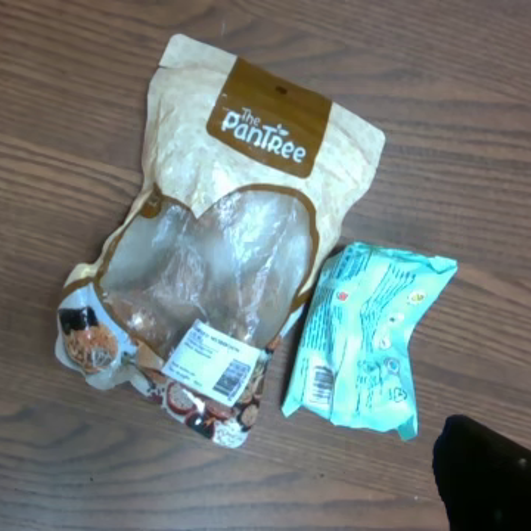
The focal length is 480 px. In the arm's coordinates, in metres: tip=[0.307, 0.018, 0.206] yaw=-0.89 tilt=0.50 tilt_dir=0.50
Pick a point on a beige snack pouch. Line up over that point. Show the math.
Beige snack pouch: at (182, 307)
Where the gripper would land: (173, 336)
Offset right in the image ≈ 0.005 m
Offset up in the image ≈ 0.017 m
Image right, in the arm's axes = (cos(yaw), sin(yaw)) = (cos(-0.89), sin(-0.89)) = (0.629, -0.777)
Image up, in the arm's axes = (-sin(yaw), cos(yaw)) = (0.777, 0.629)
Move = offset right × image right + offset up × image up = 0.005 × (0.629, -0.777) + 0.017 × (0.777, 0.629) = (0.016, 0.007) m
Goal = tip + move = (0.307, 0.018) + (0.016, 0.007) = (0.323, 0.025) m
Distance to move = √(0.016² + 0.007²) = 0.017 m
Lined up before moving (within 0.02 m)? 0.017 < 0.02, so yes
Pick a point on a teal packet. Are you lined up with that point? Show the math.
Teal packet: at (382, 285)
Where the gripper would land: (173, 336)
Offset right in the image ≈ 0.123 m
Offset up in the image ≈ 0.030 m
Image right, in the arm's axes = (cos(yaw), sin(yaw)) = (cos(-0.89), sin(-0.89)) = (0.629, -0.777)
Image up, in the arm's axes = (-sin(yaw), cos(yaw)) = (0.777, 0.629)
Move = offset right × image right + offset up × image up = 0.123 × (0.629, -0.777) + 0.030 × (0.777, 0.629) = (0.101, -0.077) m
Goal = tip + move = (0.307, 0.018) + (0.101, -0.077) = (0.408, -0.059) m
Distance to move = √(0.101² + (-0.077)²) = 0.127 m
Lined up (within 0.02 m)? 0.127 ≥ 0.02, so no
